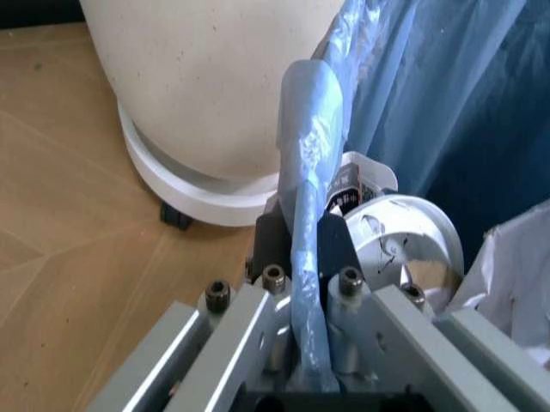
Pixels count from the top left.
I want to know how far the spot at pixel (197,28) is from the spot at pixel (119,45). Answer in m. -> 0.10
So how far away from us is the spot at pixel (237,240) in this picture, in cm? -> 54
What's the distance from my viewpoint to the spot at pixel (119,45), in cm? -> 29
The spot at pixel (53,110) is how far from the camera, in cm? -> 57
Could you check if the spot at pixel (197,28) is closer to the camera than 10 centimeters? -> No.
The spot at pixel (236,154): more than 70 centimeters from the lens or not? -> No.
